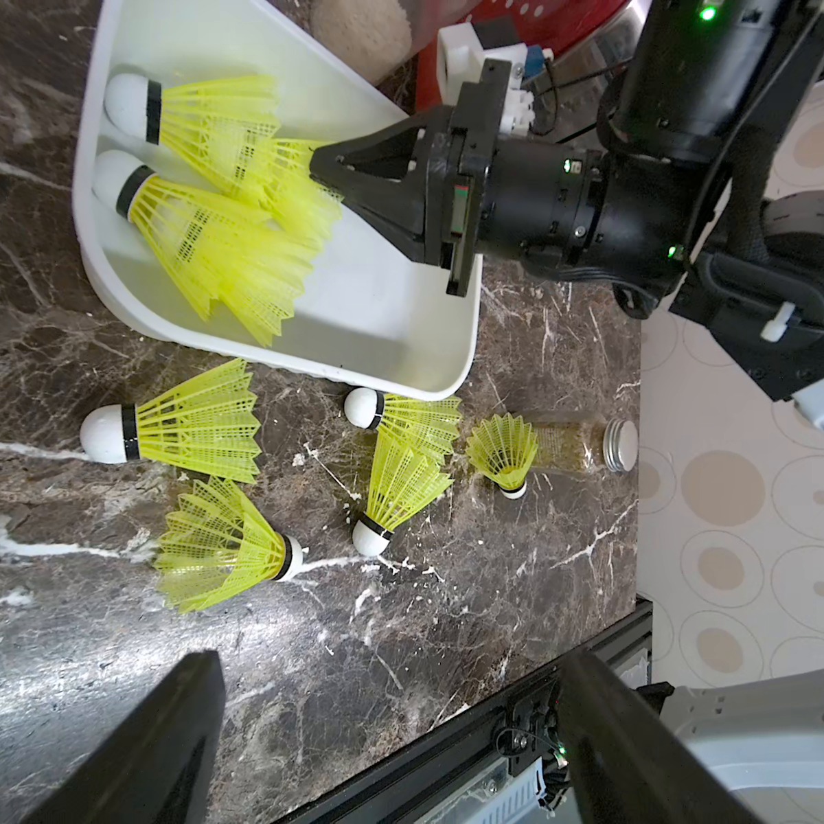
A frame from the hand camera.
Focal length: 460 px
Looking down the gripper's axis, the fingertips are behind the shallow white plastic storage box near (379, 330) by 0.281 metres.
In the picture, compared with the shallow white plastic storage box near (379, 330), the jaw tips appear lower.
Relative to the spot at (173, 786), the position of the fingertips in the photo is higher.
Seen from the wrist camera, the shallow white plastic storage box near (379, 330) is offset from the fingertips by 0.007 metres left.
